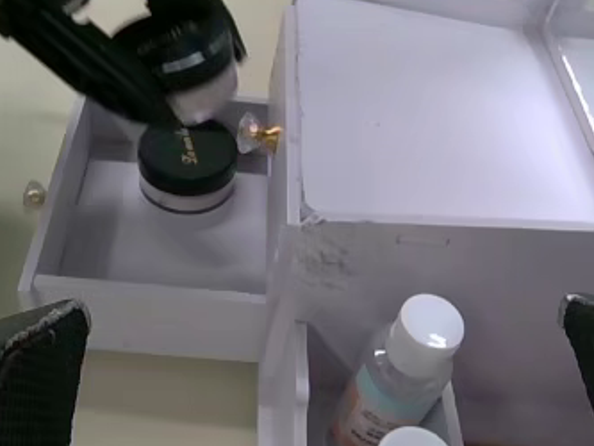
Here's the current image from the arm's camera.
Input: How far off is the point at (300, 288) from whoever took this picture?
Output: The point at (300, 288) sits about 27.1 centimeters away.
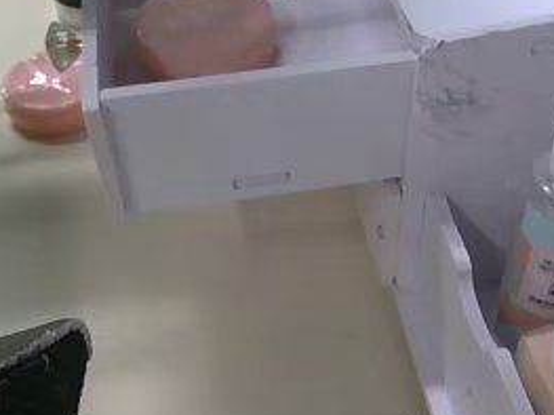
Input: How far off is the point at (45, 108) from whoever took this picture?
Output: The point at (45, 108) sits about 40.8 centimeters away.
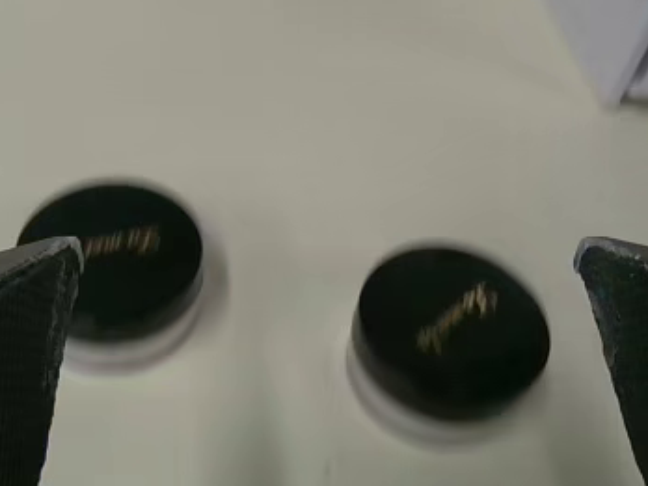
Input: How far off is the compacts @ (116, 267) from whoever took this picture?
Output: The compacts @ (116, 267) sits about 19.6 centimeters away.
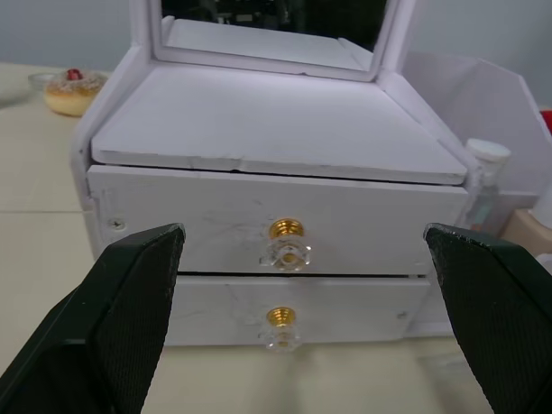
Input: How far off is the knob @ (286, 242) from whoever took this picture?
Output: The knob @ (286, 242) sits about 14.5 centimeters away.
